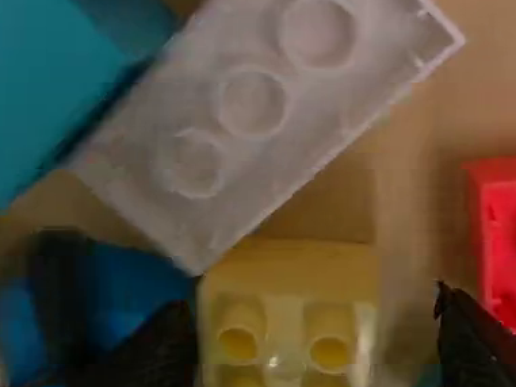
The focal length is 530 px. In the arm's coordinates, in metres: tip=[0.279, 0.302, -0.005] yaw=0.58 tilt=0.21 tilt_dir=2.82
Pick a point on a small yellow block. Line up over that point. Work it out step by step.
Small yellow block: pixel (287, 326)
Going straight down, the gripper lands at: (317, 322)
Offset right in the image ≈ -0.004 m
Offset up in the image ≈ 0.004 m
Image right, in the arm's axes = (cos(yaw), sin(yaw)) = (cos(0.58), sin(0.58)) = (0.836, 0.548)
Image up, in the arm's axes = (-sin(yaw), cos(yaw)) = (-0.548, 0.836)
Move = offset right × image right + offset up × image up = -0.004 × (0.836, 0.548) + 0.004 × (-0.548, 0.836) = (-0.006, 0.001) m
New position = tip + move = (0.279, 0.302) + (-0.006, 0.001) = (0.273, 0.303) m
Distance to move = √((-0.006)² + 0.001²) = 0.006 m
Already lined up (within 0.02 m)? 0.006 < 0.02, so yes
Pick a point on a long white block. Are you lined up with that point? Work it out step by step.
Long white block: pixel (276, 79)
Going straight down, the gripper lands at: (317, 322)
Offset right in the image ≈ -0.007 m
Offset up in the image ≈ 0.044 m
Image right, in the arm's axes = (cos(yaw), sin(yaw)) = (cos(0.58), sin(0.58)) = (0.836, 0.548)
Image up, in the arm's axes = (-sin(yaw), cos(yaw)) = (-0.548, 0.836)
Move = offset right × image right + offset up × image up = -0.007 × (0.836, 0.548) + 0.044 × (-0.548, 0.836) = (-0.030, 0.033) m
New position = tip + move = (0.279, 0.302) + (-0.030, 0.033) = (0.249, 0.335) m
Distance to move = √((-0.030)² + 0.033²) = 0.045 m
Lined up (within 0.02 m)? 0.045 ≥ 0.02, so no
